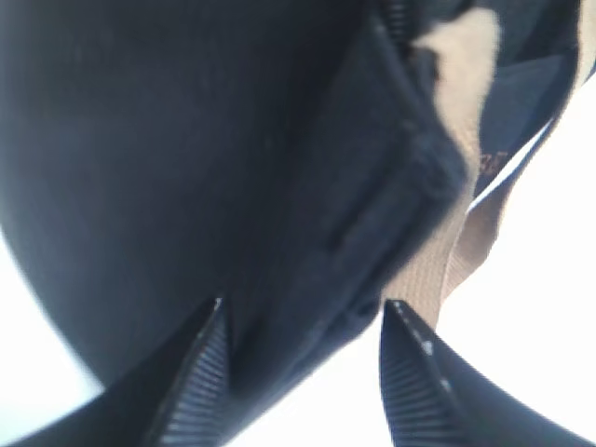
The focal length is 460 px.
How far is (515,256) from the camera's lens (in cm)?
33.7

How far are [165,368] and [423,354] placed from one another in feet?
0.16

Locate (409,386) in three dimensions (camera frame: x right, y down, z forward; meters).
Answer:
(0.022, 0.036, 0.093)

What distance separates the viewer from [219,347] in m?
0.10

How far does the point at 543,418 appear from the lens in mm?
70

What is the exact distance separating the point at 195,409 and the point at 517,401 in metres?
0.06

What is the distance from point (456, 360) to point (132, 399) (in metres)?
0.06

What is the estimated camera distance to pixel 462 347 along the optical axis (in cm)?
29.4

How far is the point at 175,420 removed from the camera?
0.07m

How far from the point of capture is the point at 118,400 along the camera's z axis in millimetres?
73

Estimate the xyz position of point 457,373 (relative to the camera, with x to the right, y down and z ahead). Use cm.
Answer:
(2.8, 2.9, 8.3)

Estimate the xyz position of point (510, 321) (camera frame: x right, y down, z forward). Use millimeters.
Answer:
(143, 76, 313)

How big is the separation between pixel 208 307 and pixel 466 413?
6.1 cm

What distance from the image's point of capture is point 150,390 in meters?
0.08

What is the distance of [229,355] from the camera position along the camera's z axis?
0.371 ft

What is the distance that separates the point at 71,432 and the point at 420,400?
0.194 feet

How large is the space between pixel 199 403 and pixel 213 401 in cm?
1.2

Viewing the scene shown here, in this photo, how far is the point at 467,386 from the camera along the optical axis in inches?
3.10
